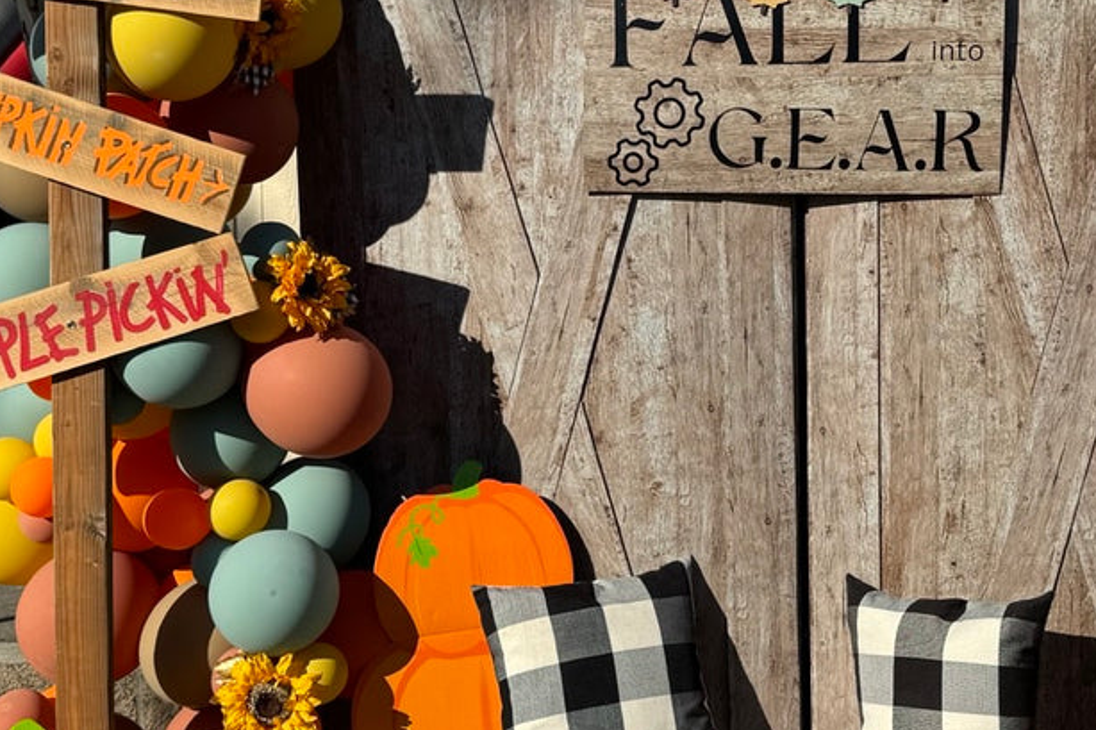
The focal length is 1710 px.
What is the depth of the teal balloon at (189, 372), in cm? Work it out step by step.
Edges: (125, 383), (242, 345)
Real size ≈ 23.7 cm
Size in the image = sqrt((242 - 125)^2 + (383 - 345)^2) = 123 px
Distance from the camera = focal length * real size / size in the image = 1710 * 23.7 / 123 = 329.5 cm
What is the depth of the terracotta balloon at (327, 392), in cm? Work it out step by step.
Edges: (244, 392), (392, 392)
Real size ≈ 28.8 cm
Size in the image = 392 - 244 = 148 px
Distance from the camera = focal length * real size / size in the image = 1710 * 28.8 / 148 = 332.8 cm
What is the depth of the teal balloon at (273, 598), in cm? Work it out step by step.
Edges: (207, 591), (339, 591)
Real size ≈ 25.3 cm
Size in the image = 339 - 207 = 132 px
Distance from the camera = focal length * real size / size in the image = 1710 * 25.3 / 132 = 327.8 cm
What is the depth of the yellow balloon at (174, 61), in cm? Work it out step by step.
Edges: (110, 51), (237, 51)
Real size ≈ 23.5 cm
Size in the image = 237 - 110 = 127 px
Distance from the camera = focal length * real size / size in the image = 1710 * 23.5 / 127 = 316.4 cm
